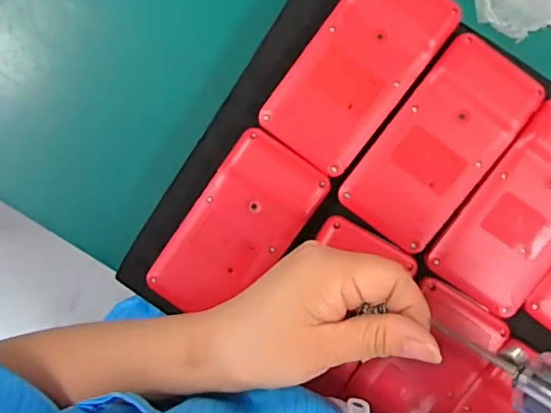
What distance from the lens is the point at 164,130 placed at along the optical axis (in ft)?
1.269

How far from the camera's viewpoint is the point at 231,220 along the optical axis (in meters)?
0.325

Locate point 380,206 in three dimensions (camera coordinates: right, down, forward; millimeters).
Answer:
(62, 0, 324)

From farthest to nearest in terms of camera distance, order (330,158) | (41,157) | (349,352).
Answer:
(41,157), (330,158), (349,352)

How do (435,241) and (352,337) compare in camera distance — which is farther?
(435,241)

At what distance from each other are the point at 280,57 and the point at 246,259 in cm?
12.7

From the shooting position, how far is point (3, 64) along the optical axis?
37.4 centimetres

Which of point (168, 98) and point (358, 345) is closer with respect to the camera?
point (358, 345)

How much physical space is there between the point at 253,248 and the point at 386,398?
0.125 metres

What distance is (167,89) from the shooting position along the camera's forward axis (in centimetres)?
38.7

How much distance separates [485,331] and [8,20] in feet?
1.249

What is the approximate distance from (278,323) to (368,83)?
0.152 m

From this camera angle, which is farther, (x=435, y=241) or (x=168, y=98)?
(x=168, y=98)

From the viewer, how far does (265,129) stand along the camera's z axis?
0.320m

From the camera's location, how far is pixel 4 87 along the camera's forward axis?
0.375 m

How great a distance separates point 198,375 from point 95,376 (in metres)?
0.055

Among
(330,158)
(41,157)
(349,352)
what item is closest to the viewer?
(349,352)

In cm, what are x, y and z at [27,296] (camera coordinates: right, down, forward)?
(-56.4, 20.5, 117.7)

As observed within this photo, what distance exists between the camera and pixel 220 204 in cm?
32.5

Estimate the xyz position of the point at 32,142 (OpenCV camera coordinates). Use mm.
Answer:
(-175, -46, 378)

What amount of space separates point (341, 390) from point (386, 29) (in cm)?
21.8

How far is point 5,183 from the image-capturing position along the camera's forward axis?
37.4 centimetres

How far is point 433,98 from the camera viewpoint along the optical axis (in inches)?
12.56
